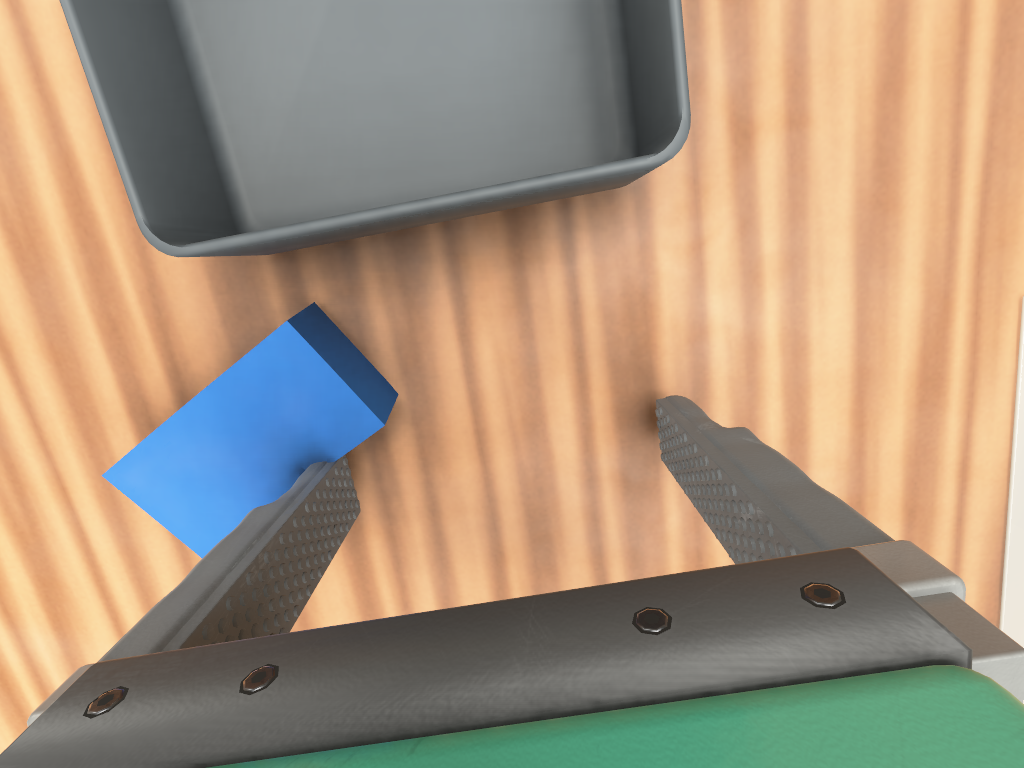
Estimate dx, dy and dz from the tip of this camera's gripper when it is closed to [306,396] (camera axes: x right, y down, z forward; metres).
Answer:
(-0.063, -0.022, -0.020)

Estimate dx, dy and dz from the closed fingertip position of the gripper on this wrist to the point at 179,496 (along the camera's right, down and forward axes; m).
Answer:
(-0.110, 0.012, -0.010)

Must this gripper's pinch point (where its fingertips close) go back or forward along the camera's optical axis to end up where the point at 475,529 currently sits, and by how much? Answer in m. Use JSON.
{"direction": "forward", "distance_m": 0.022}

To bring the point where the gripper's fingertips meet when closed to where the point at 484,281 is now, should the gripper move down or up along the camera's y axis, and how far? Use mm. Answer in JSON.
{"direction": "up", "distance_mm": 62}

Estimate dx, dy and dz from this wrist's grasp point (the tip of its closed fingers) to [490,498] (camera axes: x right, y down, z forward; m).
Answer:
(-0.006, 0.019, 0.019)

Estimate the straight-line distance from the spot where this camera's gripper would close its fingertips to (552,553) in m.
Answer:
0.053

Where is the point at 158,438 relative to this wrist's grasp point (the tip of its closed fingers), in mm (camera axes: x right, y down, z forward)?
(-112, -8, -17)

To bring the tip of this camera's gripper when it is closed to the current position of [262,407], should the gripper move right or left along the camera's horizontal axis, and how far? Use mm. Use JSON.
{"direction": "left", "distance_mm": 77}

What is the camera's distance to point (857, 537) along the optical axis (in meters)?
0.087

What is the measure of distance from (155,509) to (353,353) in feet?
0.279

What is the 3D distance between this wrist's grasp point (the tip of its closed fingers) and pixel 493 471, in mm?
18

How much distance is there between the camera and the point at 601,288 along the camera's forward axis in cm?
18.1

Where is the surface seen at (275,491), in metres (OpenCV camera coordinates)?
(-0.081, 0.037, 0.176)

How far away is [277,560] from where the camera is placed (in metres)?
0.129

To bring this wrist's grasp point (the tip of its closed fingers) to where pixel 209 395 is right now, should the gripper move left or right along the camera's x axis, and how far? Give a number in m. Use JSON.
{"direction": "left", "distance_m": 0.093}

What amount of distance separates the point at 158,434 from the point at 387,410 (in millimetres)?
73

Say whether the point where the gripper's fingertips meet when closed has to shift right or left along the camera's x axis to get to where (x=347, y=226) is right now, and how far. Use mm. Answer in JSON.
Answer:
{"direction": "left", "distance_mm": 39}

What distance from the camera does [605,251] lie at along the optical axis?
0.178 m

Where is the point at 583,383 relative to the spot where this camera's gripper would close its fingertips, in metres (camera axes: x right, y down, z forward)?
(0.029, -0.026, 0.006)

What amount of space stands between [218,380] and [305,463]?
0.126 feet
